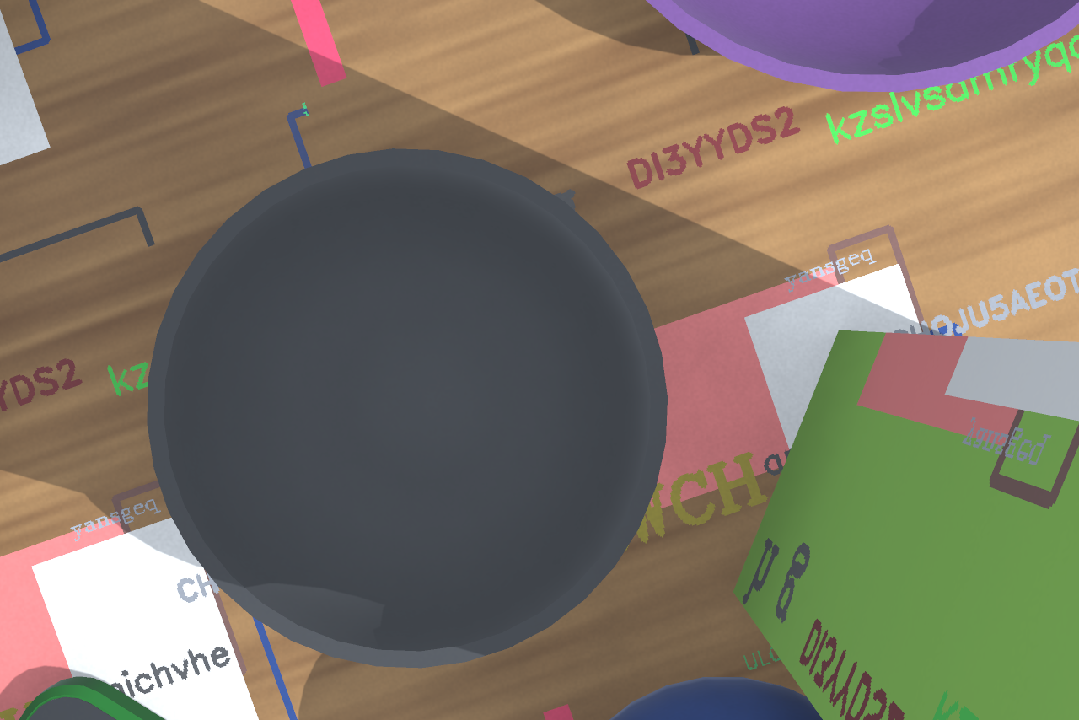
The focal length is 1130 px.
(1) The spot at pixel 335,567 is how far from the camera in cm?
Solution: 21.6 centimeters.
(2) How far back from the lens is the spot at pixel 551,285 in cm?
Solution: 21.6 centimeters.
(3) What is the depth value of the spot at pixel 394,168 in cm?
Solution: 19.7 centimeters.
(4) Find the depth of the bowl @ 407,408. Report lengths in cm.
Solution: 22.4 centimeters.
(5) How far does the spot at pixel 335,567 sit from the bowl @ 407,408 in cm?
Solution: 3.4 centimeters.
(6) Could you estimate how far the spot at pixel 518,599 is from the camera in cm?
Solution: 20.7 centimeters.
